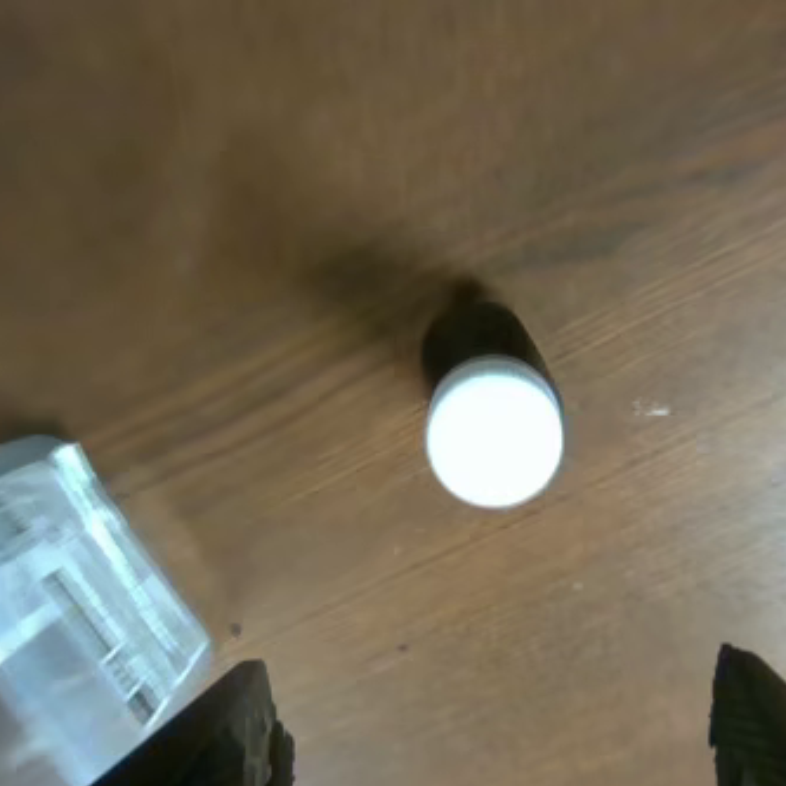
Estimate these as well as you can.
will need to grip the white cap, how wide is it Around 2.9 centimeters.
